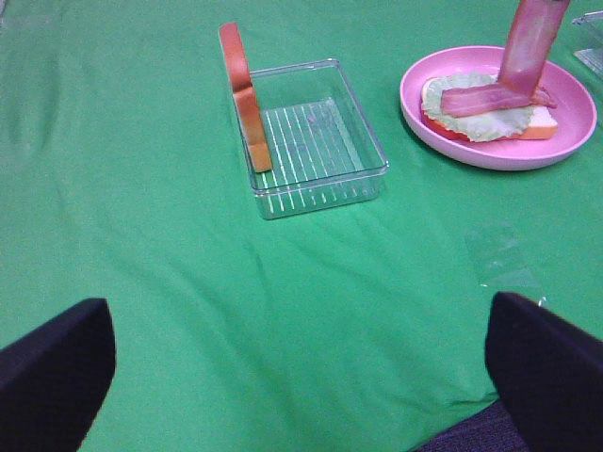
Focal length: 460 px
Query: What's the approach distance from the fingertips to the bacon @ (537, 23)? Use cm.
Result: roughly 36.4 centimeters
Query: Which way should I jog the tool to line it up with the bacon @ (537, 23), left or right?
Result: right
